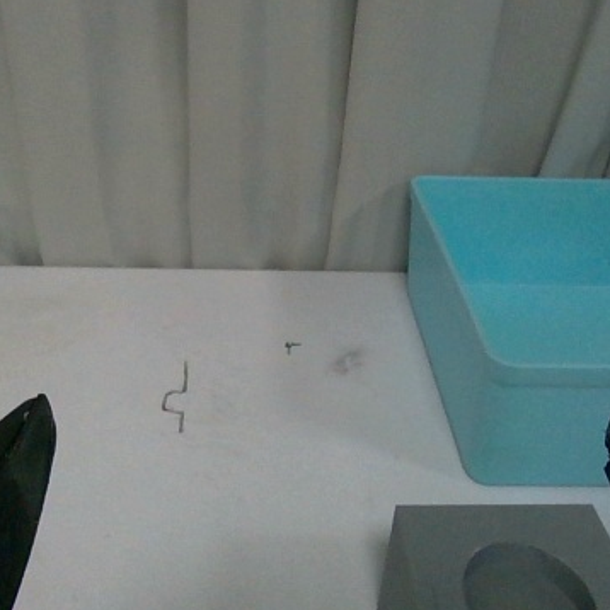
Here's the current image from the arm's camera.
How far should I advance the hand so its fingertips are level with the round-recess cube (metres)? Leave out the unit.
0.09
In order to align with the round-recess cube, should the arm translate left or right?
right
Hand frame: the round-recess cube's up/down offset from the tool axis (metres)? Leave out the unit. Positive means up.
-0.19
